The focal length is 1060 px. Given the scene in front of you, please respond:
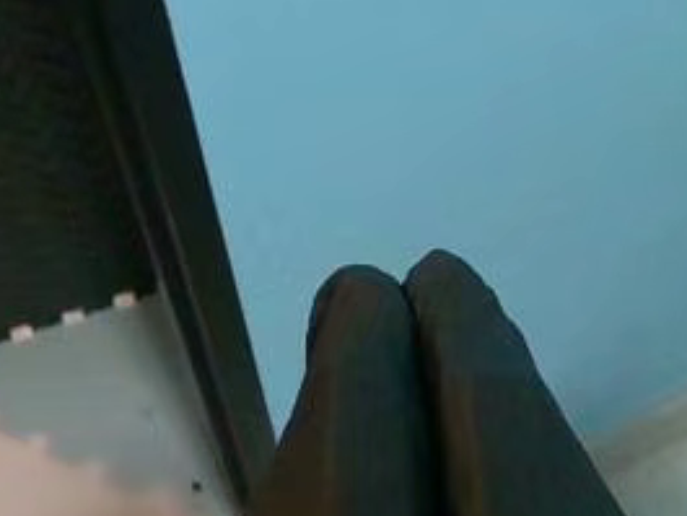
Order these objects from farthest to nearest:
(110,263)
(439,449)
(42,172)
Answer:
1. (110,263)
2. (42,172)
3. (439,449)

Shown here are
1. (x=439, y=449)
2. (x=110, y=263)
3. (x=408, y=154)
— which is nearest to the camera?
(x=439, y=449)

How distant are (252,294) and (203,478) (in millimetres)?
392

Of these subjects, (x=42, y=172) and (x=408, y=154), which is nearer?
(x=408, y=154)

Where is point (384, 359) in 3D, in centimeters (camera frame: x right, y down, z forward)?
(0.3, 0.7, 8.1)

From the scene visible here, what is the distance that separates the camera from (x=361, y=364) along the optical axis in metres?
0.08

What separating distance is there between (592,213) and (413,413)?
0.58 m

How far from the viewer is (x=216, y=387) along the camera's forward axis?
62.8 centimetres

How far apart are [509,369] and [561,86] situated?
48.0 cm

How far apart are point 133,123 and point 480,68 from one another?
0.557ft

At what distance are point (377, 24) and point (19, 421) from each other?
0.63 m

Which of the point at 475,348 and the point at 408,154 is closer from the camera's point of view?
the point at 475,348

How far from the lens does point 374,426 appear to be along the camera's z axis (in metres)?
0.07

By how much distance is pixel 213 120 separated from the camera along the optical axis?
0.47 metres

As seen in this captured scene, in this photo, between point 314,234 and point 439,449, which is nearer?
point 439,449

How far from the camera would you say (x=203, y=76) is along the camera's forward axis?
44.8cm

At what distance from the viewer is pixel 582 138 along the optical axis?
58.0 centimetres

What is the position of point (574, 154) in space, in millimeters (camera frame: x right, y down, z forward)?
(128, -58, 587)

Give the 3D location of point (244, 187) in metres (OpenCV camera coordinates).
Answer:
(-0.047, -0.034, 0.505)

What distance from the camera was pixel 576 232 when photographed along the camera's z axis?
640 millimetres

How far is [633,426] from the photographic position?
85.6 cm

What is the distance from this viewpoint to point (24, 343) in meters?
1.01

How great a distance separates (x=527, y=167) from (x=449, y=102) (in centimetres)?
8.0
